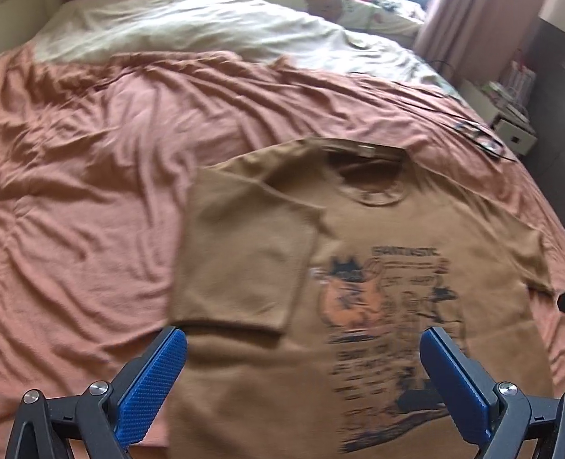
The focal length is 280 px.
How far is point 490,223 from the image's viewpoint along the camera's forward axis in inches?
17.01

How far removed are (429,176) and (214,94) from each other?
1.410ft

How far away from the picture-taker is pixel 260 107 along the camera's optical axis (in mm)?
457

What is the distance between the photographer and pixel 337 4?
1.024m

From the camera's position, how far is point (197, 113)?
1.474 feet

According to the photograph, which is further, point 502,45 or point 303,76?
point 502,45

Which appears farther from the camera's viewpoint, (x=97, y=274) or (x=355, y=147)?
(x=355, y=147)

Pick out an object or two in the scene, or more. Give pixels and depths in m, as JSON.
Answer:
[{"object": "T-shirt", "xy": [371, 275], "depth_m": 0.325}]

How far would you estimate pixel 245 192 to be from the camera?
356 millimetres

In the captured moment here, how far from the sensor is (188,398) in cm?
20.7

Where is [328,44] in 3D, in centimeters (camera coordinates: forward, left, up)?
(79.0, -14.1, 62.7)

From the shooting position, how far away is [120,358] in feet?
0.727

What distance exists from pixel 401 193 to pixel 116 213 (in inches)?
16.94

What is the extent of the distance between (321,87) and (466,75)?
4.177ft

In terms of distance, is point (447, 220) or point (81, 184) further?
point (447, 220)

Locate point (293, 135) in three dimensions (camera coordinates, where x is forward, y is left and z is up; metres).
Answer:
(0.435, -0.016, 0.150)

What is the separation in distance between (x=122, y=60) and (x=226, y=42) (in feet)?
0.878

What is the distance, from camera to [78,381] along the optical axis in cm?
19.4
